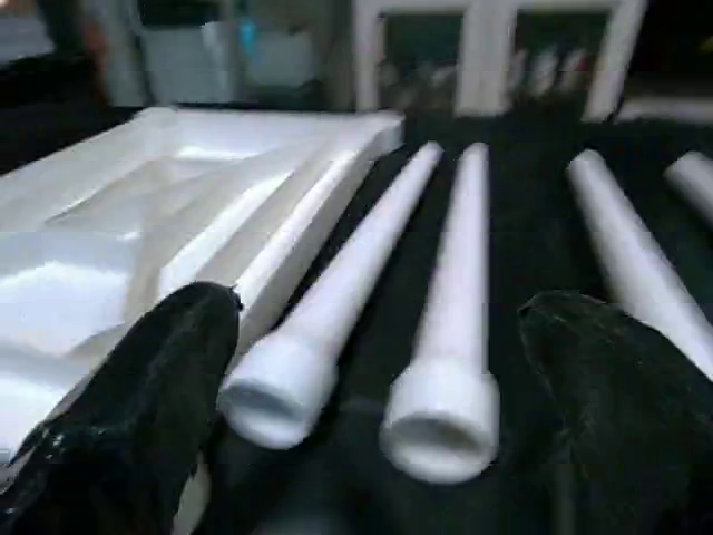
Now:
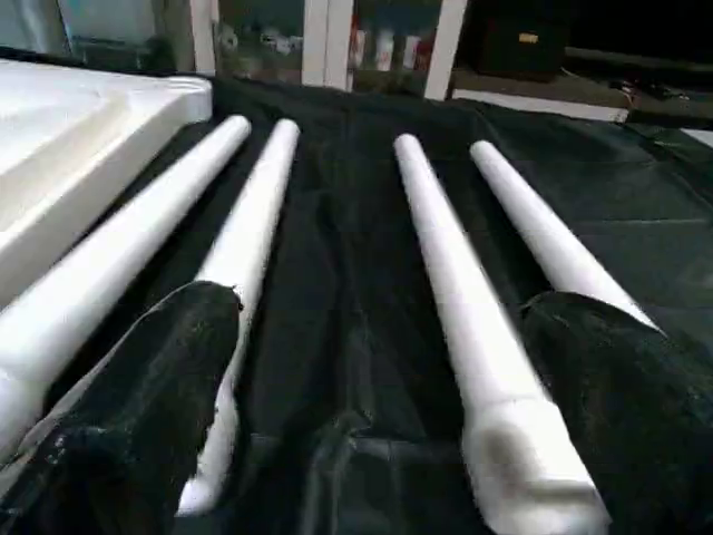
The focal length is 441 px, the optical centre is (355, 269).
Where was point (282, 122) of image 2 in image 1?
[474, 146]
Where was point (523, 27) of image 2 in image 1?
[712, 26]
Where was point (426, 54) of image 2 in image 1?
[588, 69]
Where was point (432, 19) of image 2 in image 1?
[595, 34]
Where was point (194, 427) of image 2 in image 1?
on the gripper
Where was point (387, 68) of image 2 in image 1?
[544, 88]
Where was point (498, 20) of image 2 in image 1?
[679, 24]
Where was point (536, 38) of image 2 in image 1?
out of view
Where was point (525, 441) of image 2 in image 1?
out of view
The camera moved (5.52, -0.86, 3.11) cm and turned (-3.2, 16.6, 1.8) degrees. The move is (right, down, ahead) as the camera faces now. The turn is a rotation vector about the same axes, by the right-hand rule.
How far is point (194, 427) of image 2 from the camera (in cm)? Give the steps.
Same point in image 1: it moves with the camera, so can't triangulate
Depth ≈ 7.3 cm
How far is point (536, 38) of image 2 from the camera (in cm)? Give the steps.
Same point in image 1: out of view, so can't triangulate
Depth ≈ 125.1 cm
